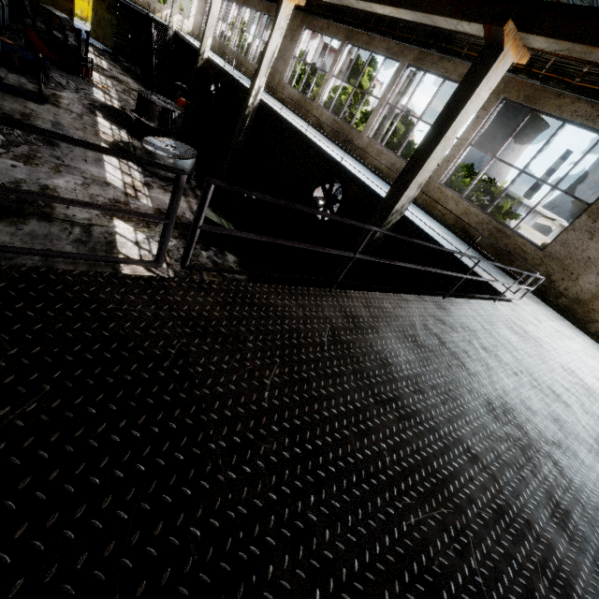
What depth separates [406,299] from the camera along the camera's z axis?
11.1 feet

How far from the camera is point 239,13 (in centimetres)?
2145

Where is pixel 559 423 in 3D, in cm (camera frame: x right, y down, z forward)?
(244, 117, 281)

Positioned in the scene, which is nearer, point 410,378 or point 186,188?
point 410,378

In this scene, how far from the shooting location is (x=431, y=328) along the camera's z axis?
309 cm

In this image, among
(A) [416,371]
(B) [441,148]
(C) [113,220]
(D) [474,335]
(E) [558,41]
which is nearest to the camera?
(A) [416,371]

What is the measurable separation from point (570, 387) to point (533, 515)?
2.82 m

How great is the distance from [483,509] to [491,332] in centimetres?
283

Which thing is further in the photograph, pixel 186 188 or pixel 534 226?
pixel 534 226

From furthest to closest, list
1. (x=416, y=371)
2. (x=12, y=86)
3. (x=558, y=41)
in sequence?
(x=12, y=86), (x=558, y=41), (x=416, y=371)

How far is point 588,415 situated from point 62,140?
4991 mm

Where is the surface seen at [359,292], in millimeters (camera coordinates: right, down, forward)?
(593, -69, 2943)

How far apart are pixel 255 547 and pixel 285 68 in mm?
20741

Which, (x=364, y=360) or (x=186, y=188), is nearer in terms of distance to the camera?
(x=364, y=360)

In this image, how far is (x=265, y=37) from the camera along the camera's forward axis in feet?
235

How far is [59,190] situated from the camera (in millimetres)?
8570

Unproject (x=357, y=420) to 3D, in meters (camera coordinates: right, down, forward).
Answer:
(0.32, 0.67, 1.67)

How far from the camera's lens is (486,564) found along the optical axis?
1372mm

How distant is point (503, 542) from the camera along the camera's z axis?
151 cm

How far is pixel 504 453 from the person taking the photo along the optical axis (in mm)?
2072

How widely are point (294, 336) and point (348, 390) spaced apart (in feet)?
1.57

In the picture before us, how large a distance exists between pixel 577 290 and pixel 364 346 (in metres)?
7.75

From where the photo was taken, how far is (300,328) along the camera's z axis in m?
2.06
